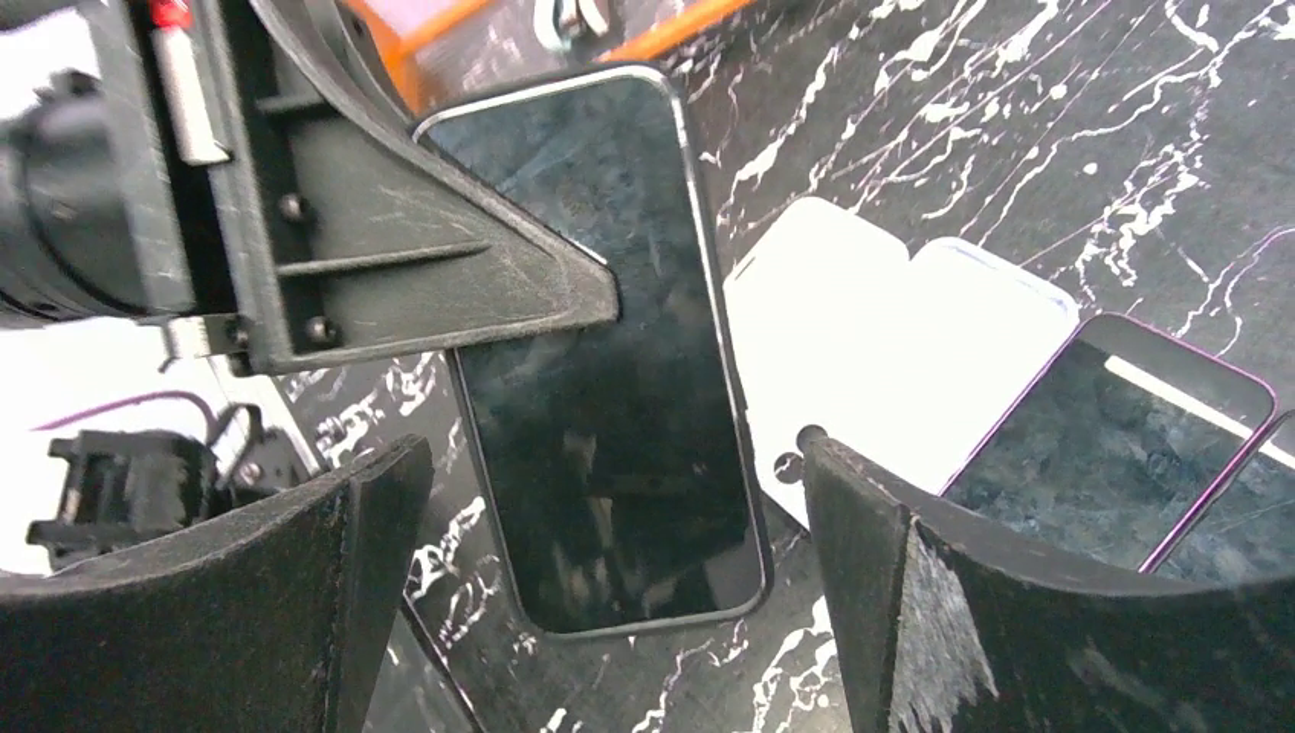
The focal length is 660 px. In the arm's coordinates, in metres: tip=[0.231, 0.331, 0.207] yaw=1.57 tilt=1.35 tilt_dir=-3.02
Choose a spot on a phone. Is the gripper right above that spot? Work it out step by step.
Phone: at (605, 403)
Where the gripper would land: (674, 484)
Offset right in the image ≈ -0.011 m
Offset up in the image ≈ 0.019 m
Image right, in the arm's axes = (cos(yaw), sin(yaw)) = (cos(1.57), sin(1.57)) = (0.001, 1.000)
Image up, in the arm's axes = (-sin(yaw), cos(yaw)) = (-1.000, 0.001)
Move = offset right · image right + offset up · image up = -0.011 · (0.001, 1.000) + 0.019 · (-1.000, 0.001) = (-0.019, -0.011) m
Target = tip + move = (0.231, 0.331) + (-0.019, -0.011) = (0.212, 0.320) m
Distance to move = √((-0.019)² + (-0.011)²) = 0.022 m
Lined up (within 0.02 m)? 0.022 ≥ 0.02, so no
